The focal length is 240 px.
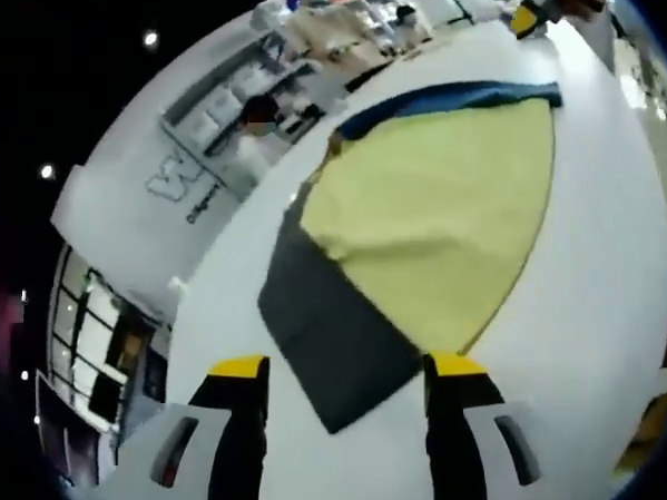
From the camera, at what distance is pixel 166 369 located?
5.416 feet

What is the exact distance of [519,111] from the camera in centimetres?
18.1

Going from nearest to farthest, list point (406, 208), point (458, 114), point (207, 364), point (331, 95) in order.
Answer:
1. point (406, 208)
2. point (458, 114)
3. point (207, 364)
4. point (331, 95)

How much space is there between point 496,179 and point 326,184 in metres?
0.289

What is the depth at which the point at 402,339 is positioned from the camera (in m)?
0.147

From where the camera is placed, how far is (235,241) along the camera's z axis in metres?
0.656

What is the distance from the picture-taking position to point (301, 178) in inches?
22.52

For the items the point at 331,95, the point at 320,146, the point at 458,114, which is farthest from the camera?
the point at 331,95

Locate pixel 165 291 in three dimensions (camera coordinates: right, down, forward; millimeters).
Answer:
(-1870, 447, 2121)

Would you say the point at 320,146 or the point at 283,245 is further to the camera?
the point at 320,146

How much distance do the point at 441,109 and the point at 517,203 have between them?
236mm

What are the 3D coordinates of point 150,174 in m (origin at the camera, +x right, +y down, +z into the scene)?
(-2.045, -0.841, 1.963)

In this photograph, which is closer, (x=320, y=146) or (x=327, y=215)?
(x=327, y=215)

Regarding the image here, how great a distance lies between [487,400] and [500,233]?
119 mm

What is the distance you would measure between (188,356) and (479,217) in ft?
1.900

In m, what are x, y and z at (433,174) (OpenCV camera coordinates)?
(0.105, -0.081, 0.227)

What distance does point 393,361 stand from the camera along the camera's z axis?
5.56 inches

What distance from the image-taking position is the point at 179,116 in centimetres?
183.8

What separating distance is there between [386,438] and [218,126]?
239.4cm

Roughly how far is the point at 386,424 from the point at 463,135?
0.981 feet

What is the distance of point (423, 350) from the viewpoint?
13.1cm

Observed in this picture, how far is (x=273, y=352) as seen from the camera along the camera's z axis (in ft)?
0.771

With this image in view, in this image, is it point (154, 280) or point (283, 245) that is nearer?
point (283, 245)
